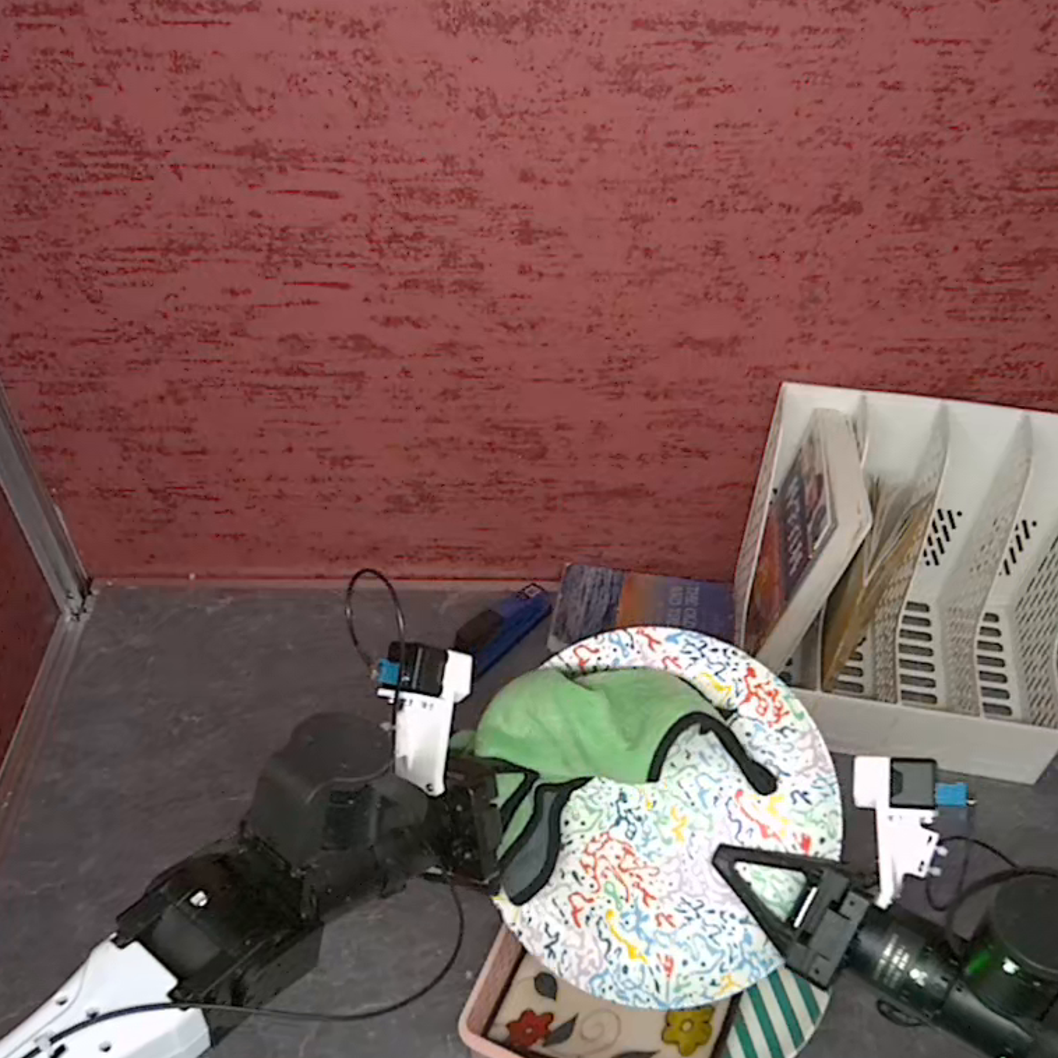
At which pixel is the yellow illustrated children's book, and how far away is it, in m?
(892, 542), 0.959 m
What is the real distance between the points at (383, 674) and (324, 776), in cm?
10.7
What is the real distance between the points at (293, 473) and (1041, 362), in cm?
80.3
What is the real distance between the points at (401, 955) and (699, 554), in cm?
60.2
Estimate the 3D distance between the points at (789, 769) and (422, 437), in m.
0.622
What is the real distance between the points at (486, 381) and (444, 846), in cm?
58.6
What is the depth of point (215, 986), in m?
0.490
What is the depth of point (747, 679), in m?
0.660
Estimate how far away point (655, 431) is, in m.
1.094
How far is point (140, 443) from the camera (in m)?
1.110
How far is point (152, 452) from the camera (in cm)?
111.7
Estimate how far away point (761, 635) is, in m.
1.091
